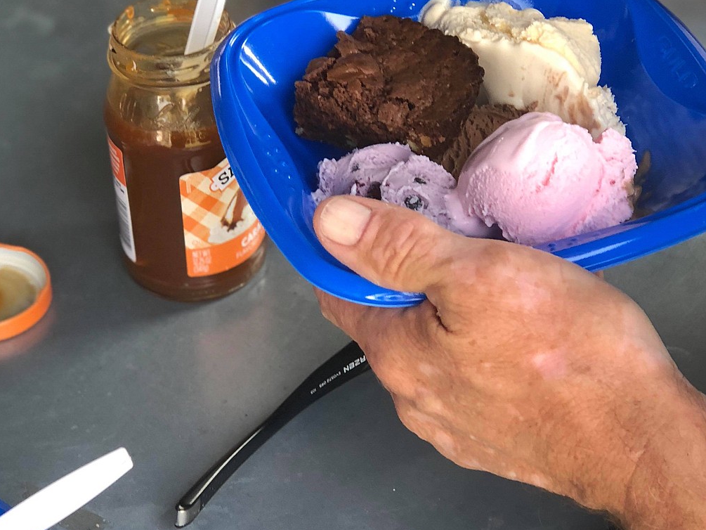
How far into the scene is the glass jar @ 173,158, counting from the camera (meters)? Number only.
0.606
Work out how far the scoop of ice cream @ 532,60 is from the glass jar @ 173,158. (in meters) Number only.
0.141
I need the actual distance from pixel 570,100 to the pink strawberry ice cream scoop @ 545,181, not the on-screen one. (in meters) Number only.
0.048
camera to the brownie distance pls
(in meters) Number only.
0.576
